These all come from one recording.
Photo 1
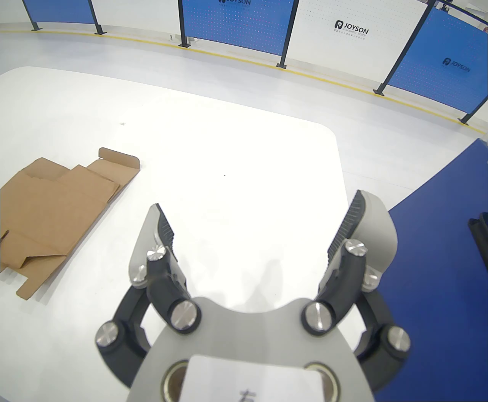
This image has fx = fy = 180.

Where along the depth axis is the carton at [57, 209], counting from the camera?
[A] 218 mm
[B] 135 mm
A
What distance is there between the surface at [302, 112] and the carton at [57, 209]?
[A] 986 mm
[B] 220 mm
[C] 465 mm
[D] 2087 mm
D
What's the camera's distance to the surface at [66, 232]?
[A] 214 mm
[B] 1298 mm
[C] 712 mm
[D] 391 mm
A
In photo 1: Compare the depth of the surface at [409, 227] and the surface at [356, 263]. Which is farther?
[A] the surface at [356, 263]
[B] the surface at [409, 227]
B
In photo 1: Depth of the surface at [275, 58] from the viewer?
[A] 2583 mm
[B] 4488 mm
A
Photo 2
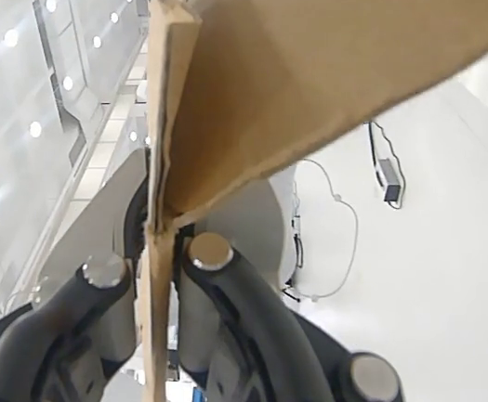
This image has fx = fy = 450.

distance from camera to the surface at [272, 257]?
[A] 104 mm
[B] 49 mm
A
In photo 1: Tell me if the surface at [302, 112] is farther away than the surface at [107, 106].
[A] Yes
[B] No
A
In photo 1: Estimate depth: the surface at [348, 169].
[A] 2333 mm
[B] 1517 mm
B
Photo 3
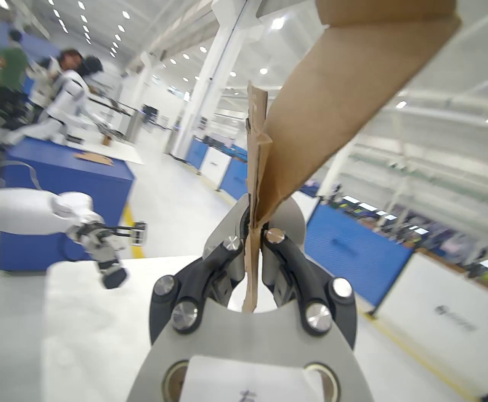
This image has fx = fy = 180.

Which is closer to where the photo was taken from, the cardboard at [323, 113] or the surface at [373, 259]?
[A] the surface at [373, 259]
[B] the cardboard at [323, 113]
B
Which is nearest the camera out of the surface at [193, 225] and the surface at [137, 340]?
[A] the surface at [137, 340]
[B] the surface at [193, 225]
A
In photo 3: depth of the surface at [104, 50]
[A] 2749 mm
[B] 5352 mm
B
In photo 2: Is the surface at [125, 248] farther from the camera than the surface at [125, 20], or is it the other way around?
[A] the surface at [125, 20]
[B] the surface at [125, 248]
A
